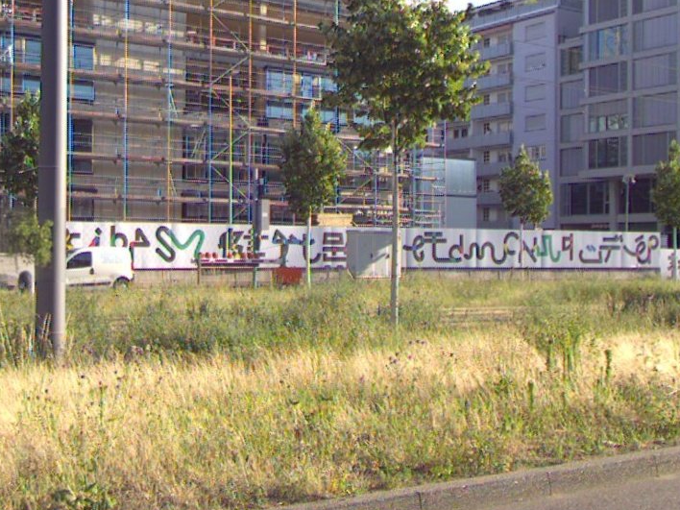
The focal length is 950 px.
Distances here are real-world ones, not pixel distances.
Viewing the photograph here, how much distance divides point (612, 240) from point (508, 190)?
23312 mm

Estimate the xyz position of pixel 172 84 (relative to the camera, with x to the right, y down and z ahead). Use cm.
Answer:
(-932, -912, 5153)

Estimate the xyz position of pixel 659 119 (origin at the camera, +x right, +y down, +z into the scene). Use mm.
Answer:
(25490, -10706, 82327)

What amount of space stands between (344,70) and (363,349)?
4.60 meters

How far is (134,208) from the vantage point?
50.2m

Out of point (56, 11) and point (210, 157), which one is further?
point (210, 157)

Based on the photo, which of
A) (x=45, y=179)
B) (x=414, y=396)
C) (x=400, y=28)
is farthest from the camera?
(x=400, y=28)

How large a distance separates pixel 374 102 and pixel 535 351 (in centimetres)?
472

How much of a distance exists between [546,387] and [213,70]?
5164 centimetres

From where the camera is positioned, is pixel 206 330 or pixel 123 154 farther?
pixel 123 154

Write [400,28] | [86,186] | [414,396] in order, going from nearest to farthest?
[414,396]
[400,28]
[86,186]

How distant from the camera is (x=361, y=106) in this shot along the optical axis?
14.5 metres

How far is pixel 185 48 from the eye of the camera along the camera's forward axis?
51894 millimetres

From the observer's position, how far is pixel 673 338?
39.5 ft

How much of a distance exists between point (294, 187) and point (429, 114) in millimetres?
18742

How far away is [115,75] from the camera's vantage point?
48454mm

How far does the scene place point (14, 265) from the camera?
39021mm

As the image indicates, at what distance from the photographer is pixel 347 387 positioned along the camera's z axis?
29.4ft

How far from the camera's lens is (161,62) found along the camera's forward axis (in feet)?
168

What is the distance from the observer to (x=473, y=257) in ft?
176

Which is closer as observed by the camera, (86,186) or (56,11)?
(56,11)

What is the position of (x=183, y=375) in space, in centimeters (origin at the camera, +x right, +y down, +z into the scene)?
(-152, 111, 904)

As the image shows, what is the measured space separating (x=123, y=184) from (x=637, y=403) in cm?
4446
